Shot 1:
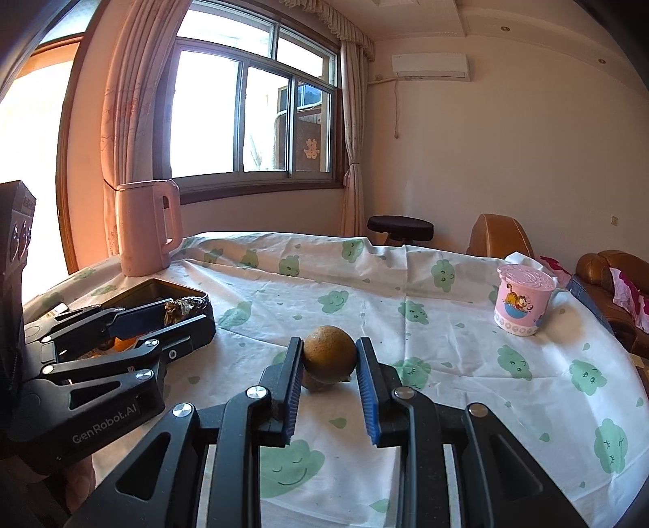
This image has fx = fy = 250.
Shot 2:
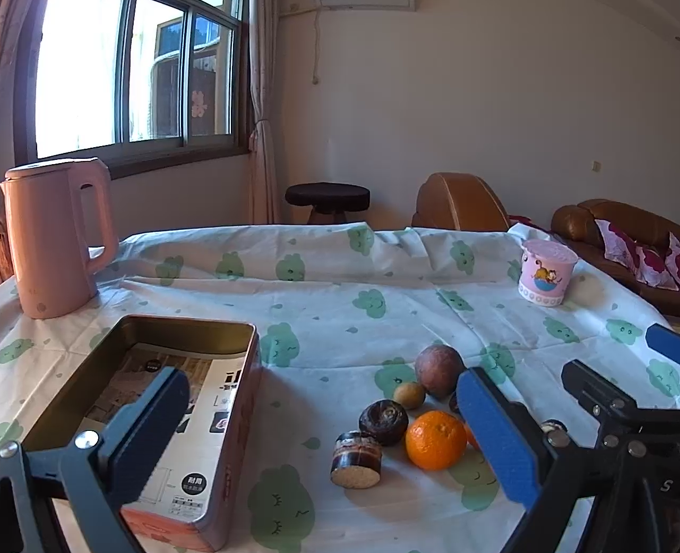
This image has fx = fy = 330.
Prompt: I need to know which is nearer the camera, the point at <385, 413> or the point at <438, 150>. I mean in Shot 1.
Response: the point at <385, 413>

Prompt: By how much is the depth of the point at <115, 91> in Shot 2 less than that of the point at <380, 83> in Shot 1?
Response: 96.8 centimeters

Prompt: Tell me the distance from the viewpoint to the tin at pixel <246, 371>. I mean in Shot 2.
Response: 23.6 centimeters

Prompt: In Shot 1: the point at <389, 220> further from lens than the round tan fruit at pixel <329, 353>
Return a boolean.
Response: true

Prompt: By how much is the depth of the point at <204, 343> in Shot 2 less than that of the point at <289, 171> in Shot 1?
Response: 154.1 centimeters

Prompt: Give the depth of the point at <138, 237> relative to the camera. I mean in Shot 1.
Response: 43.0 centimeters

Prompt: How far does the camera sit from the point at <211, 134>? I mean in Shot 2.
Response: 195.5 centimeters

